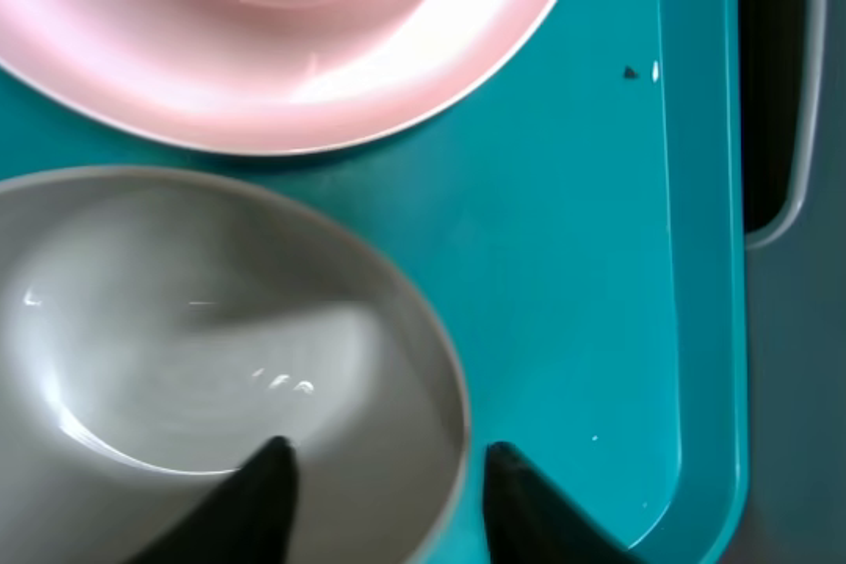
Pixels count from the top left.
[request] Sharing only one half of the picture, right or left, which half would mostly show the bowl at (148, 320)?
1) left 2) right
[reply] 1
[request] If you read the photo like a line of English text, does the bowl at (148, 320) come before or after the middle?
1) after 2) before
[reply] 2
